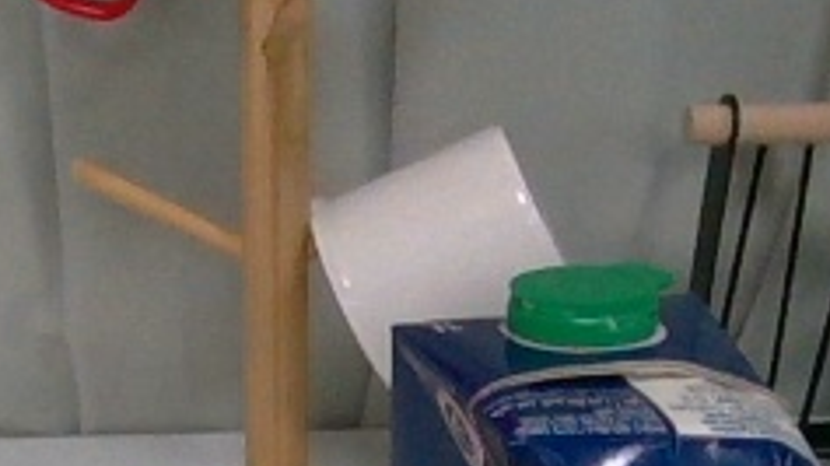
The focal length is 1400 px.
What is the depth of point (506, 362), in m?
0.269
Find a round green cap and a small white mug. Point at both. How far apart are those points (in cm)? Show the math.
Round green cap: pixel (579, 306), depth ≈ 27.0 cm
Small white mug: pixel (429, 243), depth ≈ 42.1 cm
Offset in the image plane ≈ 3.5 cm
Depth offset = 42.1 − 27.0 = 15.1 cm
Distance = √(offset in the image plane² + depth offset²) = √(3.5² + 15.1²) = 15.5 cm
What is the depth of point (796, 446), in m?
0.252
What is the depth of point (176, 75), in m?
0.500
